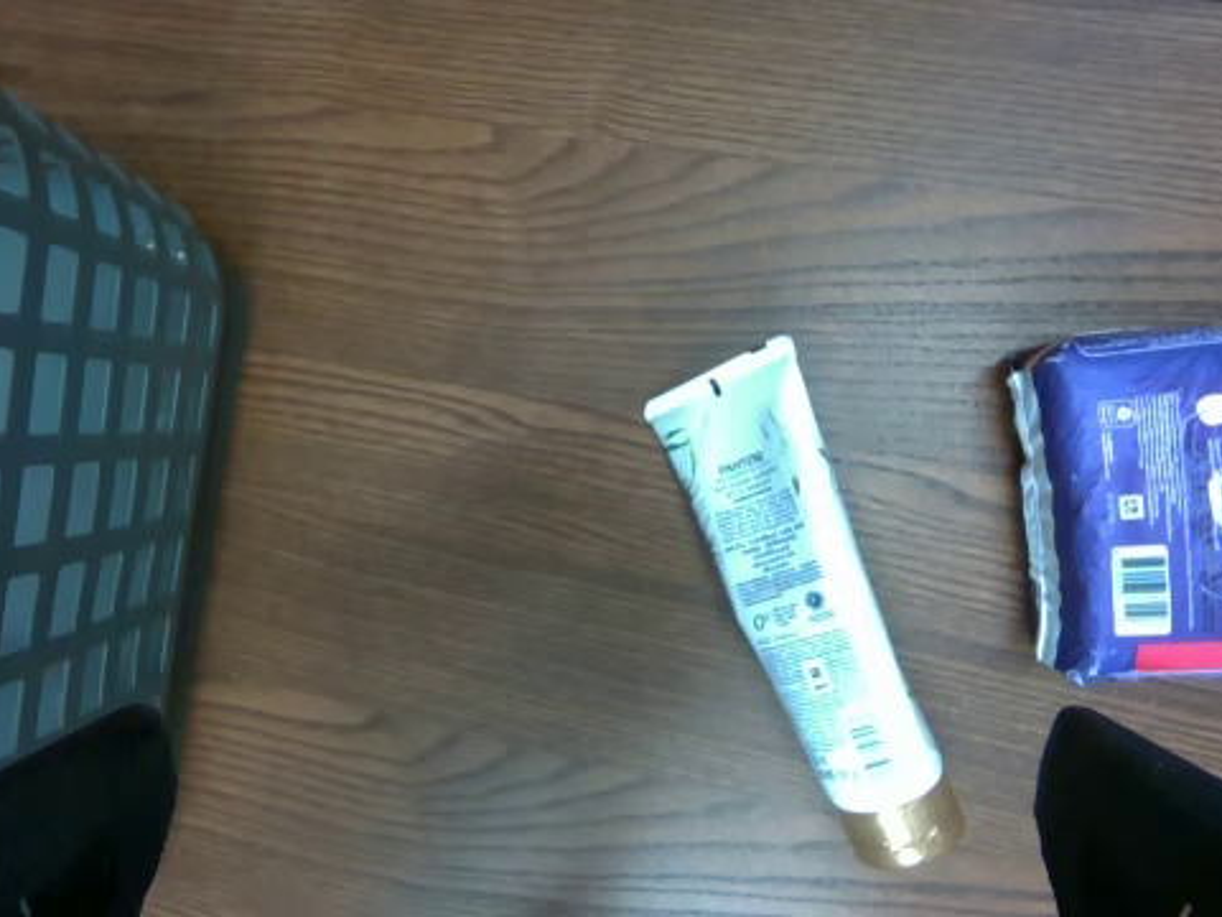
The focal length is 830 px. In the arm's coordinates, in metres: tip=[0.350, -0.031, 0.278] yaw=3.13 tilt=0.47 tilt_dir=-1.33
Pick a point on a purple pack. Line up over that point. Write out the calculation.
Purple pack: at (1213, 434)
Going straight down, the gripper lands at: (667, 533)
Gap right in the image ≈ 0.195 m
Gap up in the image ≈ 0.044 m
Image right, in the arm's axes = (cos(yaw), sin(yaw)) = (cos(3.13), sin(3.13)) = (-1.000, 0.012)
Image up, in the arm's axes = (-sin(yaw), cos(yaw)) = (-0.012, -1.000)
Move = gap right * image right + gap up * image up = 0.195 * (-1.000, 0.012) + 0.044 * (-0.012, -1.000) = (-0.196, -0.042) m
Target = tip + move = (0.350, -0.031) + (-0.196, -0.042) = (0.154, -0.073) m
Length of the move = sqrt((-0.196)^2 + (-0.042)^2) = 0.200 m
Lined up before the move (within 0.02 m)? 0.200 >= 0.02, so no
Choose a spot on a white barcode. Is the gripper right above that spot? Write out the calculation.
White barcode: at (1139, 559)
Going straight down, the gripper lands at: (667, 533)
Gap right in the image ≈ 0.173 m
Gap up in the image ≈ -0.001 m
Image right, in the arm's axes = (cos(yaw), sin(yaw)) = (cos(3.13), sin(3.13)) = (-1.000, 0.012)
Image up, in the arm's axes = (-sin(yaw), cos(yaw)) = (-0.012, -1.000)
Move = gap right * image right + gap up * image up = 0.173 * (-1.000, 0.012) + (-0.001) * (-0.012, -1.000) = (-0.173, 0.003) m
Target = tip + move = (0.350, -0.031) + (-0.173, 0.003) = (0.177, -0.028) m
Length of the move = sqrt((-0.173)^2 + 0.003^2) = 0.173 m
Lined up (within 0.02 m)? 0.173 >= 0.02, so no
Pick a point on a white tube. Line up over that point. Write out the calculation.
White tube: at (731, 421)
Going straight down, the gripper lands at: (667, 533)
Gap right in the image ≈ 0.027 m
Gap up in the image ≈ 0.050 m
Image right, in the arm's axes = (cos(yaw), sin(yaw)) = (cos(3.13), sin(3.13)) = (-1.000, 0.012)
Image up, in the arm's axes = (-sin(yaw), cos(yaw)) = (-0.012, -1.000)
Move = gap right * image right + gap up * image up = 0.027 * (-1.000, 0.012) + 0.050 * (-0.012, -1.000) = (-0.028, -0.050) m
Target = tip + move = (0.350, -0.031) + (-0.028, -0.050) = (0.322, -0.081) m
Length of the move = sqrt((-0.028)^2 + (-0.050)^2) = 0.057 m
Lined up before the move (within 0.02 m)? 0.057 >= 0.02, so no
